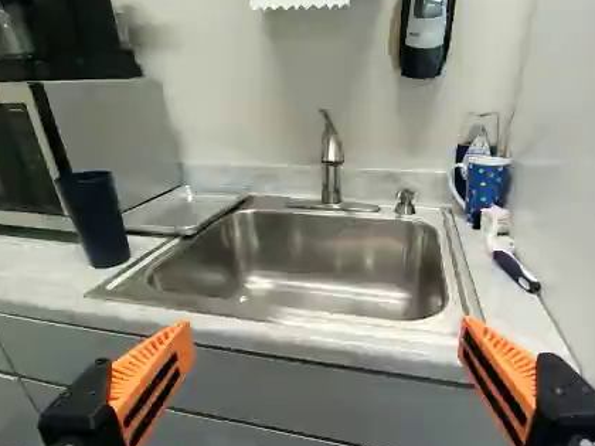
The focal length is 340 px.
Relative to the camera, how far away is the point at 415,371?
1.404 ft

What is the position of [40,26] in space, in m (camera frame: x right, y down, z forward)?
(-0.552, -0.422, 0.800)

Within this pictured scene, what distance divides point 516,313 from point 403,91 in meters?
0.624

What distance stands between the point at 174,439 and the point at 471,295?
0.611 metres

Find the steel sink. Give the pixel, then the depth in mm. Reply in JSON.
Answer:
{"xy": [310, 268], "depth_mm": 942}

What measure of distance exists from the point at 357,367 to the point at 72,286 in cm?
51.2

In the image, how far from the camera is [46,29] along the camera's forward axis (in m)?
0.800

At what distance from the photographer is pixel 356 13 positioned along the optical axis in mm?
850

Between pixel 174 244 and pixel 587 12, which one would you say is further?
pixel 174 244

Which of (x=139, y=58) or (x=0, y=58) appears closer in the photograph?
(x=0, y=58)

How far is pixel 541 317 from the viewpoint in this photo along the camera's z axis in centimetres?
45.9

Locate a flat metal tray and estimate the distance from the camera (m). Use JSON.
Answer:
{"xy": [187, 210], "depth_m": 0.978}

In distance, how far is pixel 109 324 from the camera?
555mm

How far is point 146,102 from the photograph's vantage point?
3.087 feet

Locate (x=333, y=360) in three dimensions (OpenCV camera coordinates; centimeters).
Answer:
(5.1, 19.5, 46.2)

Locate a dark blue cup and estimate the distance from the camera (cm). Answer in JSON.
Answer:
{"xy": [95, 221], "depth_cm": 64.1}

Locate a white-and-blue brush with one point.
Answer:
(510,251)

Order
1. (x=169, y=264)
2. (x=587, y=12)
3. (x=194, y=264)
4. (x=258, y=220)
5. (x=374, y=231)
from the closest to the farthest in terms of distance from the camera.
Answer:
(x=587, y=12), (x=169, y=264), (x=194, y=264), (x=374, y=231), (x=258, y=220)

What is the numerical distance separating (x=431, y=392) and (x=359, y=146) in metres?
0.689

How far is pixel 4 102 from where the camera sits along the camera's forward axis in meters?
0.692

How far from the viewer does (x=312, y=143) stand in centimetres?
99.7

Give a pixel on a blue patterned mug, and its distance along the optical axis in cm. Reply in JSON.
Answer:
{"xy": [485, 187], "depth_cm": 74.3}
